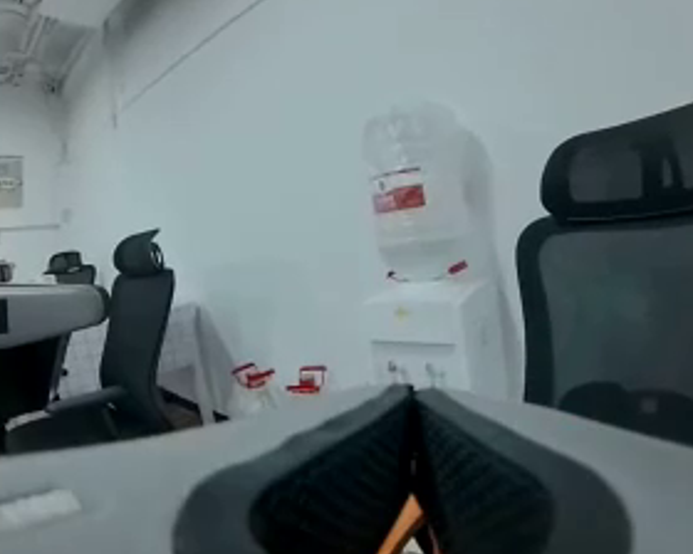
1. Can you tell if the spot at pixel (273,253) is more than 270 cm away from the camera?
Nope.
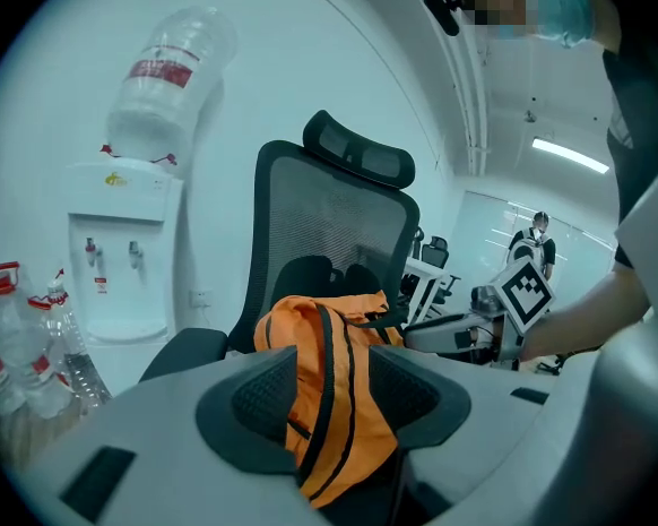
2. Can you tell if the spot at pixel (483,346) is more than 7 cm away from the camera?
Yep.
